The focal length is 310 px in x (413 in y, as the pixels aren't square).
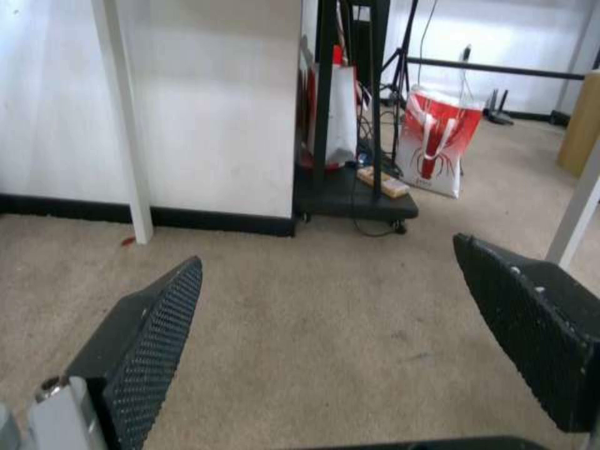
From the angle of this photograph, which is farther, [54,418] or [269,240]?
[269,240]

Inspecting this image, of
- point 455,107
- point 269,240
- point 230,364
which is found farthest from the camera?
point 455,107

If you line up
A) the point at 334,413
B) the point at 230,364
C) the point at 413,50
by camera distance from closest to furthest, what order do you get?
the point at 334,413, the point at 230,364, the point at 413,50

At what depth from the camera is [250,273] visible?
0.793 metres

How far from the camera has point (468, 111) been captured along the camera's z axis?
116.8 cm

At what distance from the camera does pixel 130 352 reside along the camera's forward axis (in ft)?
0.250

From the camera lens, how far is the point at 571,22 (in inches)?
101.40

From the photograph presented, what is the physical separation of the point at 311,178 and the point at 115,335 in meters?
1.021

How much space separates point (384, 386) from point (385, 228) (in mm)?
524

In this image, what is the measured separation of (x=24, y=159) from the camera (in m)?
0.859

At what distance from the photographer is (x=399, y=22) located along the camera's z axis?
251.0 cm

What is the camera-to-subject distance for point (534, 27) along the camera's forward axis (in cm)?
258.4

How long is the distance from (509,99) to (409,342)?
9.474ft

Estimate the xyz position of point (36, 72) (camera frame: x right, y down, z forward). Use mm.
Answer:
(-693, -310, 774)

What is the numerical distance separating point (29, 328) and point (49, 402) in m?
0.754

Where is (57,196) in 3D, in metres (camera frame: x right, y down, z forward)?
(-0.742, -0.079, 0.901)

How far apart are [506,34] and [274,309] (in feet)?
9.803

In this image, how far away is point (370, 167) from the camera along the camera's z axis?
1.159 metres

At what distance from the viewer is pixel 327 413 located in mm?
524

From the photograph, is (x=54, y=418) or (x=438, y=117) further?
(x=438, y=117)

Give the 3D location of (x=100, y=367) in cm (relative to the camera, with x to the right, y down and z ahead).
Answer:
(-4.8, 2.4, 7.1)

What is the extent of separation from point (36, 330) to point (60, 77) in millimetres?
492

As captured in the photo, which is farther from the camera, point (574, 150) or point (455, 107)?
point (574, 150)
